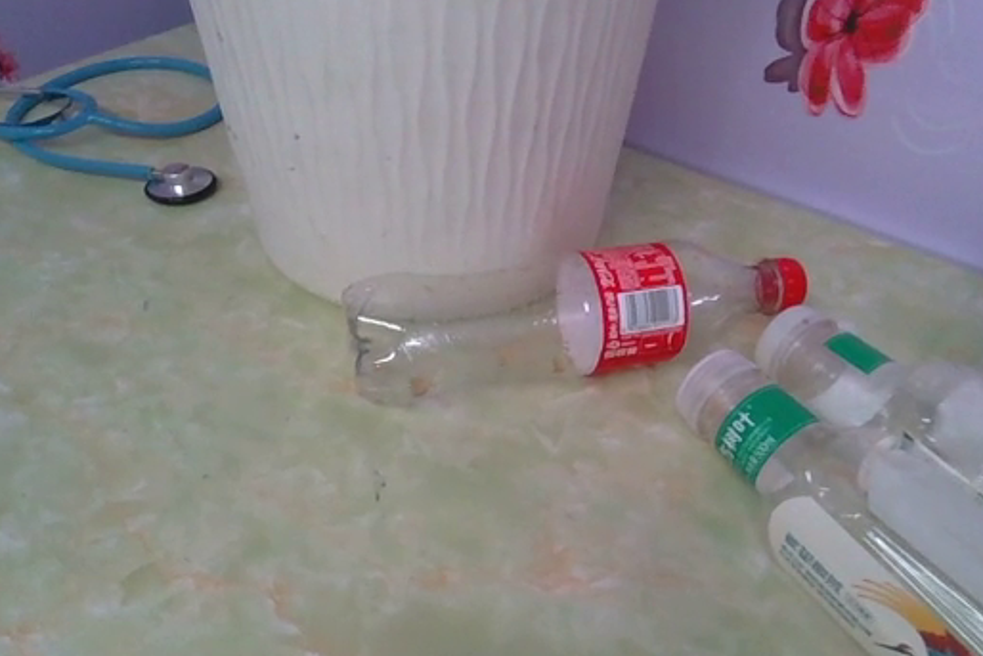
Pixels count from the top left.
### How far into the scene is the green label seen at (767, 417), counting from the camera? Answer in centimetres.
31.7 centimetres

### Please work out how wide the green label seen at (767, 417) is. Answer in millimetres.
26 millimetres

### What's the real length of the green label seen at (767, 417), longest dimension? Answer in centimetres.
3.8 centimetres

